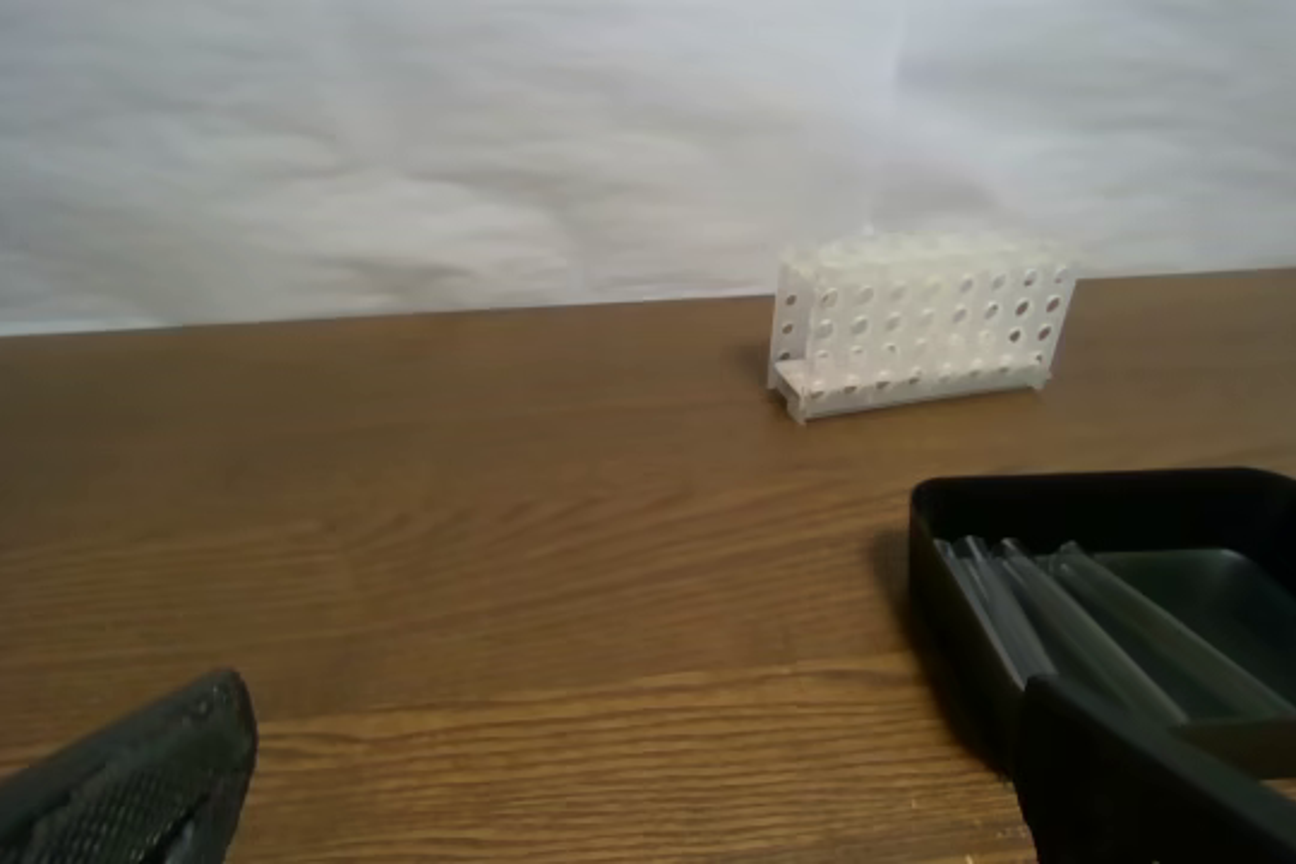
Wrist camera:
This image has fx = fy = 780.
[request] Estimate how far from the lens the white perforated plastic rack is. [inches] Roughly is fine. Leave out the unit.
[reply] 18
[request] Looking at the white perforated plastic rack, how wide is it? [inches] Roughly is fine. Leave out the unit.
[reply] 4
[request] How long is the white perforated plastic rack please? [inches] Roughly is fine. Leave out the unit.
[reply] 7
